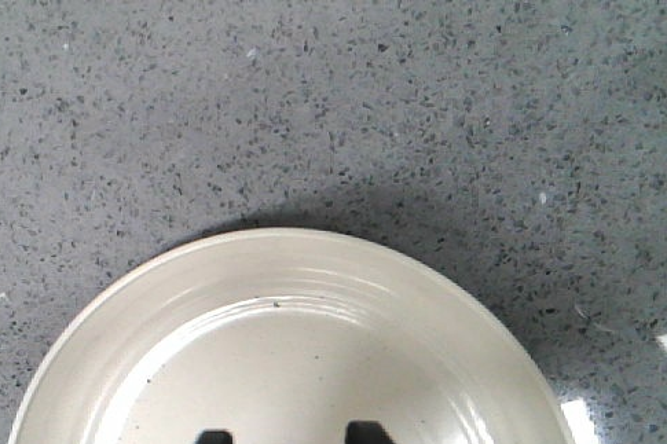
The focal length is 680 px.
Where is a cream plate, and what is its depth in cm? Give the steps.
Pixel: (268, 336)
Edges: (16, 423), (560, 412)
Size in the image = sqrt((560 - 16)^2 + (423 - 412)^2) = 544 px
Real size ≈ 18.6 cm
Distance from the camera = focal length * real size / size in the image = 680 * 18.6 / 544 = 23.3 cm
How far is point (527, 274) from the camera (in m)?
0.244
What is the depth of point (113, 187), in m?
0.271
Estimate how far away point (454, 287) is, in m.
0.221
